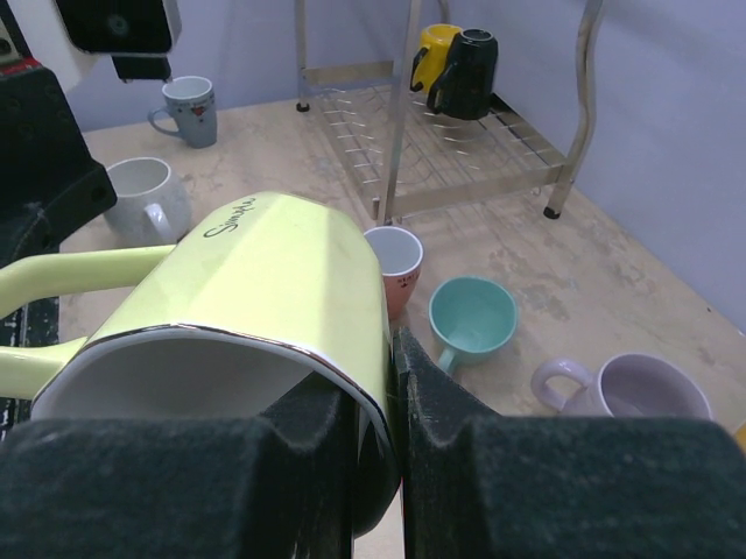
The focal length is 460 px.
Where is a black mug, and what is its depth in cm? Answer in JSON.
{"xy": [459, 93], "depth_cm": 67.5}
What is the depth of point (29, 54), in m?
0.176
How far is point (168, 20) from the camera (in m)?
0.192
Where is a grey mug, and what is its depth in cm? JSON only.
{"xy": [190, 93], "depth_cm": 67.7}
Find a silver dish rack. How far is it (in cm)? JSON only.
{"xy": [413, 160], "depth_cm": 71.8}
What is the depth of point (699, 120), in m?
0.511
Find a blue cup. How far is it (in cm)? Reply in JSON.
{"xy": [472, 309], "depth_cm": 48.5}
